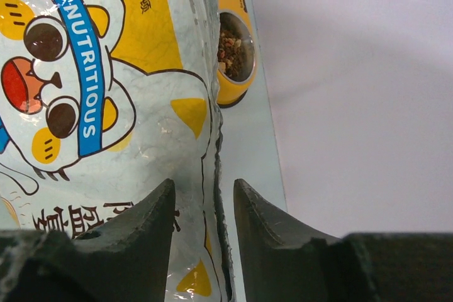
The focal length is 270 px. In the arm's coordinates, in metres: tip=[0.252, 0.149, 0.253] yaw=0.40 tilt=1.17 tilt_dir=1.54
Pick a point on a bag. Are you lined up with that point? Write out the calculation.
Bag: pixel (97, 83)
Where the gripper would land, going straight down: (199, 183)
Error right in the picture ≈ -0.041 m
Error up in the picture ≈ 0.061 m
Picture right, in the arm's axes = (cos(yaw), sin(yaw)) = (cos(0.40), sin(0.40)) = (0.921, 0.389)
Picture up, in the arm's axes = (-sin(yaw), cos(yaw)) = (-0.389, 0.921)
Move = error right * picture right + error up * picture up = -0.041 * (0.921, 0.389) + 0.061 * (-0.389, 0.921) = (-0.061, 0.040) m
Target = tip + move = (0.252, 0.149) + (-0.061, 0.040) = (0.191, 0.189) m
Length of the move = sqrt((-0.061)^2 + 0.040^2) = 0.073 m
Lined up (within 0.02 m)? 0.073 >= 0.02, so no
